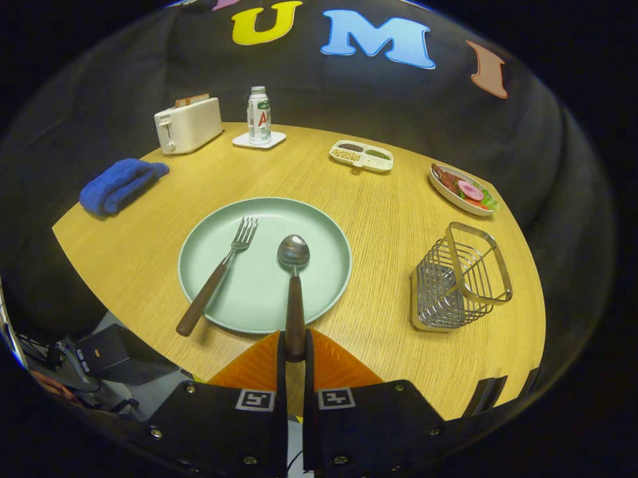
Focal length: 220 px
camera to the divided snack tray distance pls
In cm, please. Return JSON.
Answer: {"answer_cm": 48.4}
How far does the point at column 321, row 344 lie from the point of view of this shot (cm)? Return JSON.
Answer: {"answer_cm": 11.7}
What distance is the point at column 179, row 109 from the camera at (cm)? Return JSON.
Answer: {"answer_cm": 37.2}
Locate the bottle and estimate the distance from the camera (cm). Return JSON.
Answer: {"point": [258, 115], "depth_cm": 46.4}
